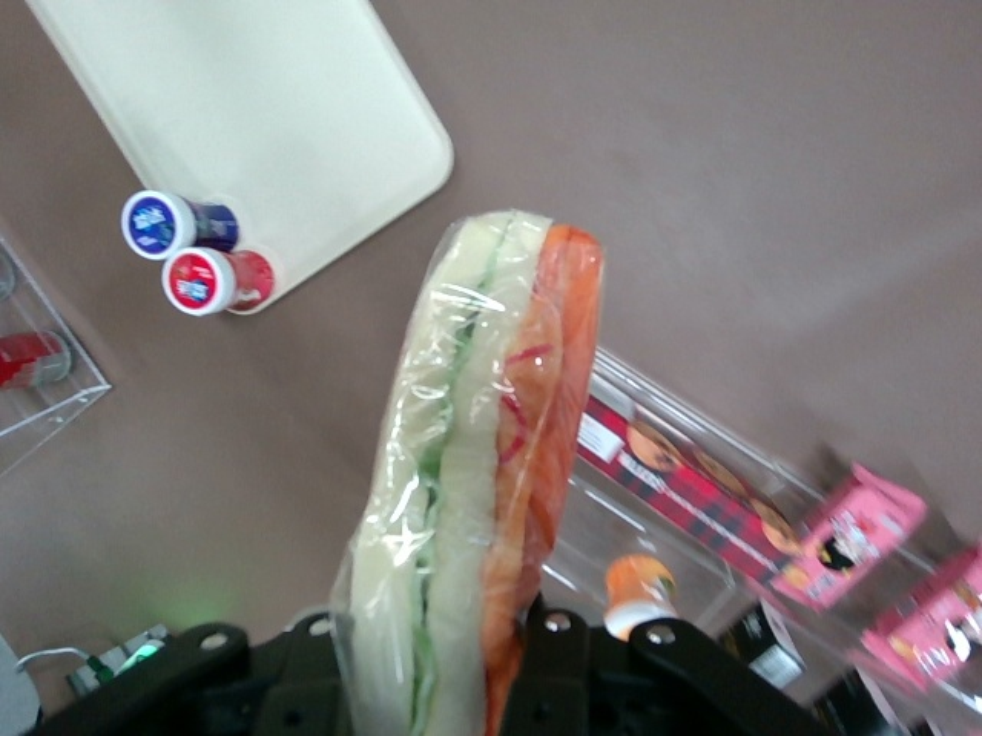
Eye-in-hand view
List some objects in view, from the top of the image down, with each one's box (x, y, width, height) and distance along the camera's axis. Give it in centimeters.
- white cutting board: [28, 0, 425, 311], 52.0 cm
- clear plastic tray: [0, 236, 110, 239], 62.0 cm
- red bottle: [161, 247, 114, 69], 47.5 cm
- red bottle: [0, 331, 72, 58], 56.3 cm
- clear plastic tray: [543, 350, 439, 386], 52.9 cm
- red plaid cookie box: [578, 396, 217, 185], 41.1 cm
- pink snack package: [772, 465, 155, 145], 43.7 cm
- pink snack package: [862, 546, 120, 141], 44.2 cm
- orange bottle: [605, 555, 72, 86], 40.8 cm

